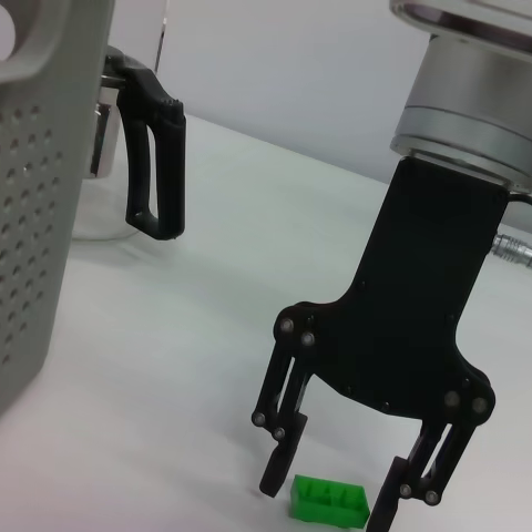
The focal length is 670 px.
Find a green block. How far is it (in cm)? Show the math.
Location: (327, 501)
Endpoints: (290, 496), (368, 509)
Span in the image = √((368 - 290)² + (509 - 496)²) = 79 px
Real span ≈ 3.3 cm
Depth = focal length × real span / span in the image = 670 × 3.3 / 79 = 28.0 cm
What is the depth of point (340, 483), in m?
0.297
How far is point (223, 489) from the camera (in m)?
0.293
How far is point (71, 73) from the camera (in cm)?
24.0
